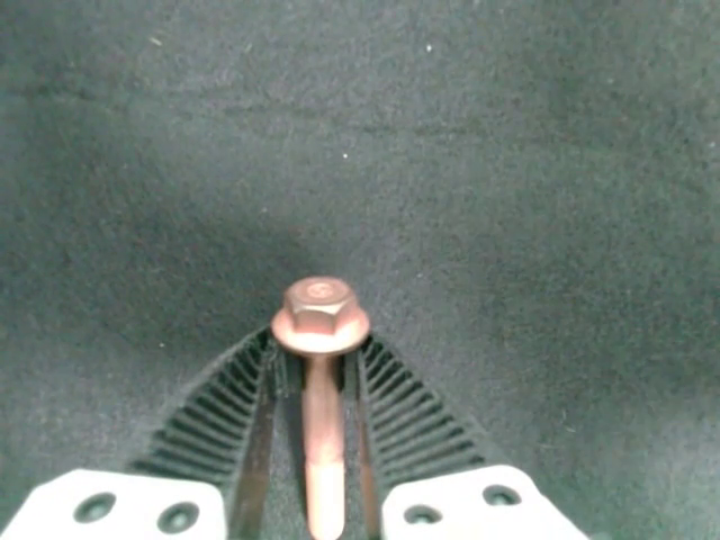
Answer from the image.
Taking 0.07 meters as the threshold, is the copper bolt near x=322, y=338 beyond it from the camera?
yes
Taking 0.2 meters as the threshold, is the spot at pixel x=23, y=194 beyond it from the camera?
no
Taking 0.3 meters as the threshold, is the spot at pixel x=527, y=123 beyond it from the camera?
no
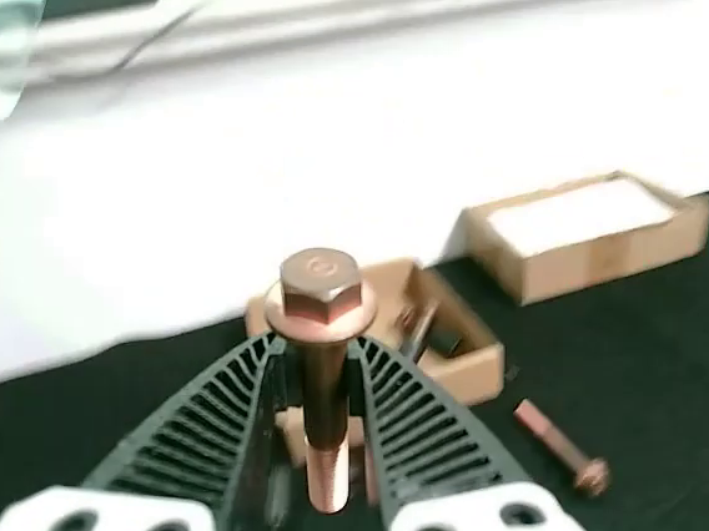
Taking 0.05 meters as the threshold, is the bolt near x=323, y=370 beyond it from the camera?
yes
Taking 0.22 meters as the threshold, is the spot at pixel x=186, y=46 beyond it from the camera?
yes
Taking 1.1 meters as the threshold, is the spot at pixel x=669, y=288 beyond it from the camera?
no
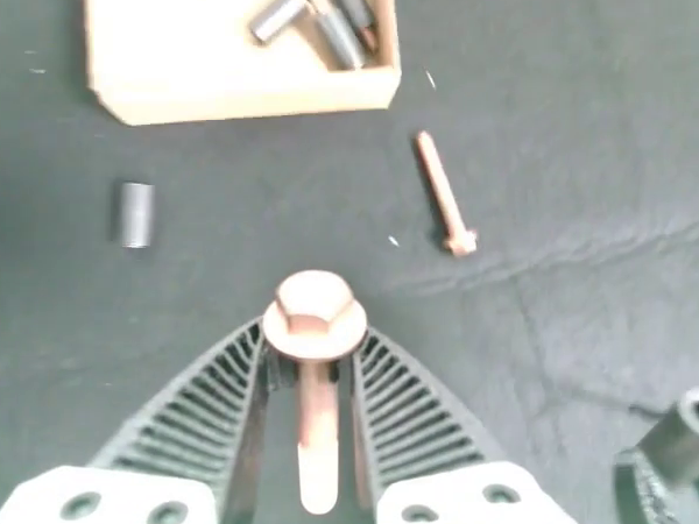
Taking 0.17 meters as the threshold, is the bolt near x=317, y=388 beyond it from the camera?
no
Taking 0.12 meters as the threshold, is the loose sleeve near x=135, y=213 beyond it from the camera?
yes
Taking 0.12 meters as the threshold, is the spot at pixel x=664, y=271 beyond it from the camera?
yes
